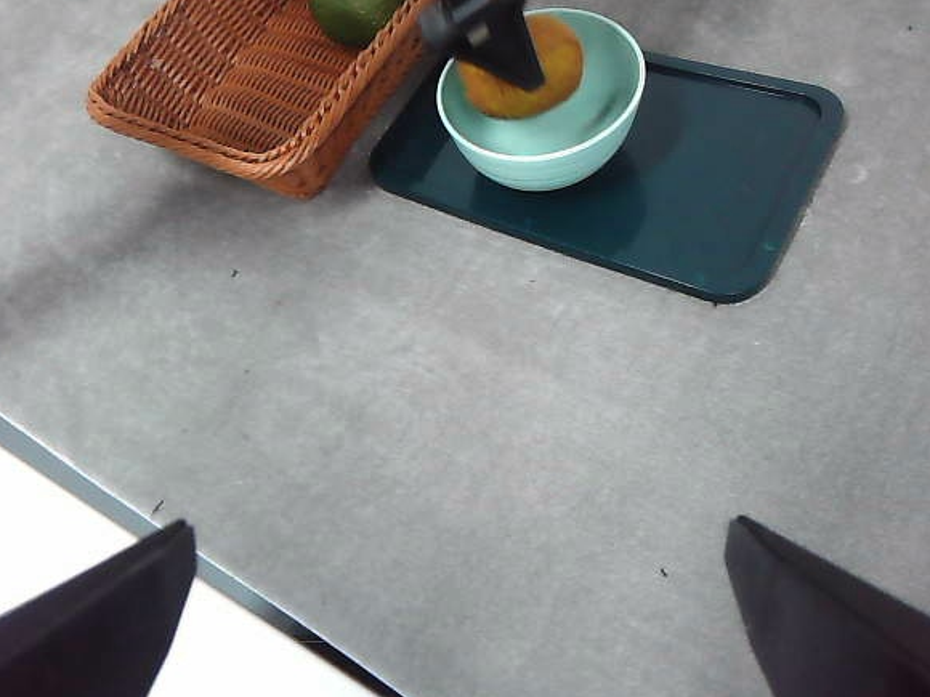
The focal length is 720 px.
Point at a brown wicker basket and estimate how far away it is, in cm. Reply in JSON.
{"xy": [231, 80], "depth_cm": 55.0}
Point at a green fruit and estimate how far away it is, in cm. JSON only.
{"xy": [348, 13], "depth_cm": 49.7}
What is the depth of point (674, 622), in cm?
32.8
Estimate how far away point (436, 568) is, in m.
0.360
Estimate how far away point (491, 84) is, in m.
0.403
